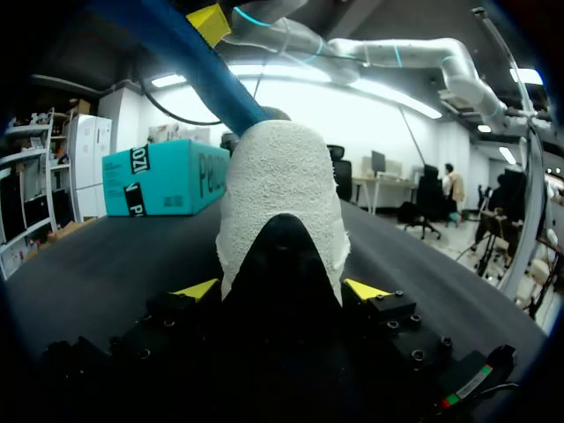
For this image, determine the depth of the point at 328,112. (Unit: cm) Roughly is fine. Write numbers in words.
Answer:
two hundred eighty-six centimetres
Distance of the point at 374,208 from the lens? (Unit: cm) Roughly is fine. Write numbers in words.
Answer:
two hundred ninety-six centimetres
If you measured straight from the point at 407,281 to the point at 390,330 with a ruler, what would you get? (Unit: cm) Roughly is fine. Write numbers in words.
Answer:
thirteen centimetres
Camera-to-point at 134,216 range? (Unit: cm) Roughly is fine. Write numbers in words.
Answer:
thirty-three centimetres
how far apart the point at 134,216 and the point at 328,112
(Unit: cm) Roughly is fine. Write numbers in words.
Answer:
three hundred thirty-four centimetres
Give me the range from the camera to the point at 407,281. (Unit: cm) Roughly is fine. Write numbers in words.
Answer:
fourteen centimetres
